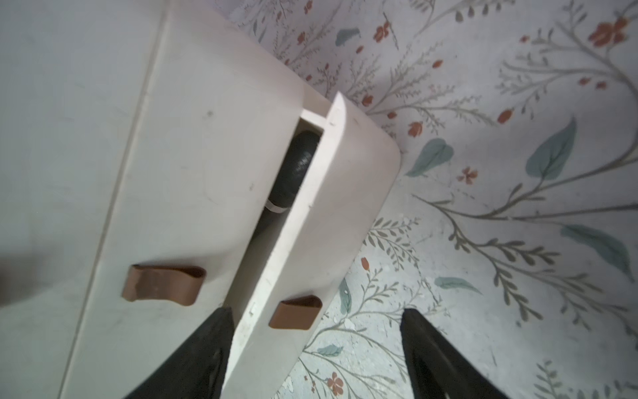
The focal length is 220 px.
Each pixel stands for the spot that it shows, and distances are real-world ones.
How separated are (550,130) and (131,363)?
10.87 inches

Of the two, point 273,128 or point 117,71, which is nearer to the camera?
point 117,71

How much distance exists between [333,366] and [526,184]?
18.2cm

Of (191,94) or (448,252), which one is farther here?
(448,252)

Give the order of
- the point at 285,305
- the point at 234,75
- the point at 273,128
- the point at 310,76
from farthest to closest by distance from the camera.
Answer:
the point at 310,76
the point at 285,305
the point at 273,128
the point at 234,75

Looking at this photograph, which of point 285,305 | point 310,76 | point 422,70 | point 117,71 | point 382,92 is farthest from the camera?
point 310,76

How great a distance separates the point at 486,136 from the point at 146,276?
21.2 centimetres

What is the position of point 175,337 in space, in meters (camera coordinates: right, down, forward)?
(-0.095, 0.089, 0.150)

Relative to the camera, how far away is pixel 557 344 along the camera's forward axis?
0.107 m

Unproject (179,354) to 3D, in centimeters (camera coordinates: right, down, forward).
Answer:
(-4.2, 4.5, 6.8)

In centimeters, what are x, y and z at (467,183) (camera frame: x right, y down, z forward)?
(9.6, -0.7, 14.2)

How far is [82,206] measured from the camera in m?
0.092

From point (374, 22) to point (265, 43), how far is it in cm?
20.9

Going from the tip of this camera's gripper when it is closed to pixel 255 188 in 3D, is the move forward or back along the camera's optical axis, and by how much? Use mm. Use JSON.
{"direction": "forward", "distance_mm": 42}

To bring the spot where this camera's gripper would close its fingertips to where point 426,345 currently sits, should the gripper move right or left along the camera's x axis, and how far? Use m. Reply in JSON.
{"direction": "right", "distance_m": 0.036}

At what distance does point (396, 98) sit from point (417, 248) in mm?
113

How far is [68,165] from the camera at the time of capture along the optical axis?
85mm

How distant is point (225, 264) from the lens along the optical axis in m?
0.149

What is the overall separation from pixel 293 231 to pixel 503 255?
119mm

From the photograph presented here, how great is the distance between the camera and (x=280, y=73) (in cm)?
12.2

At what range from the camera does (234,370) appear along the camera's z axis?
0.150 m

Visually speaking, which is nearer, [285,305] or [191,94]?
[191,94]

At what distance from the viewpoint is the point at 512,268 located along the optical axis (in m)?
0.122

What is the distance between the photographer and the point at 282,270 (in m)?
0.135

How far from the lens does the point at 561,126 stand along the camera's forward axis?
118 mm

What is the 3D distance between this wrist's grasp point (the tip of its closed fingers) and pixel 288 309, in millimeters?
63

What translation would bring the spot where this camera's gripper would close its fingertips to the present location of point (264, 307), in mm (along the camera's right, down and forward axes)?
(-34, 15, 45)
